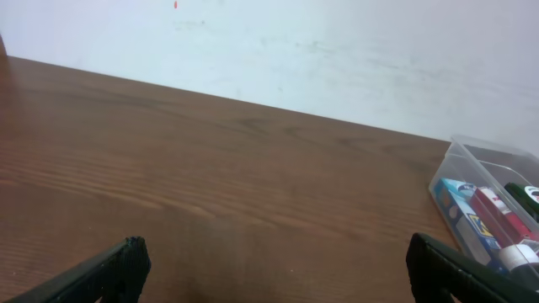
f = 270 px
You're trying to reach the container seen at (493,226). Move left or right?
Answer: right
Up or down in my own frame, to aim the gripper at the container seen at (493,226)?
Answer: down
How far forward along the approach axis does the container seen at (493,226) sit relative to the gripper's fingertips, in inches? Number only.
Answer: 7.2
